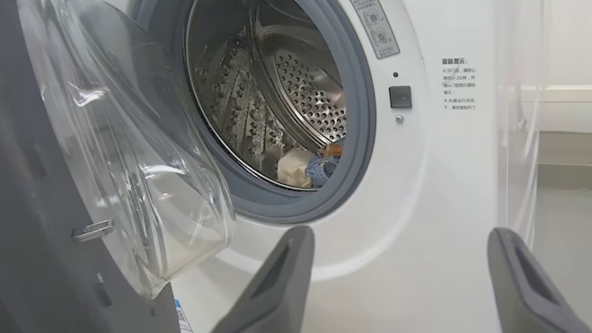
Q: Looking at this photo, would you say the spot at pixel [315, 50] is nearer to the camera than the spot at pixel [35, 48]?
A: no
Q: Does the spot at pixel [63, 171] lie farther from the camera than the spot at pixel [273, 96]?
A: no
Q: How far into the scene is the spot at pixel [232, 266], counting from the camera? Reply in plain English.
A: The distance between the lens and the spot at pixel [232, 266] is 0.650 m.
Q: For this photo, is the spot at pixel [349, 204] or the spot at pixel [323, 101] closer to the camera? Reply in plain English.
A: Comparing the spot at pixel [349, 204] and the spot at pixel [323, 101], the smaller distance from the camera belongs to the spot at pixel [349, 204].
